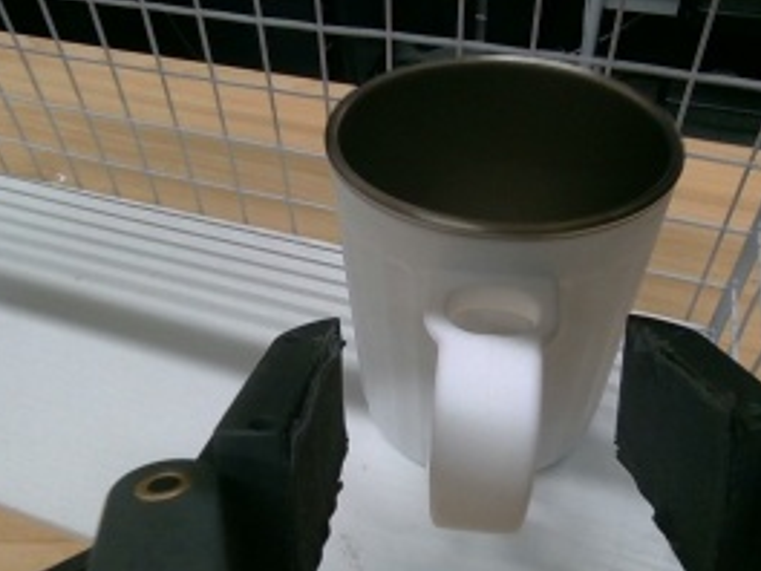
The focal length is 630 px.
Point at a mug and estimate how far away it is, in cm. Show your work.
Pixel: (505, 160)
Edge pixels: (491, 59), (550, 458)
Apparent span = √((550 − 491)² + (458 − 59)²) = 403 px
True span ≈ 12.2 cm
Distance from the camera = focal length × true span / apparent span = 630 × 12.2 / 403 = 19.1 cm
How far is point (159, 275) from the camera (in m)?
0.27
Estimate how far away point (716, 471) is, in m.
0.07
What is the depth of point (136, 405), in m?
0.22
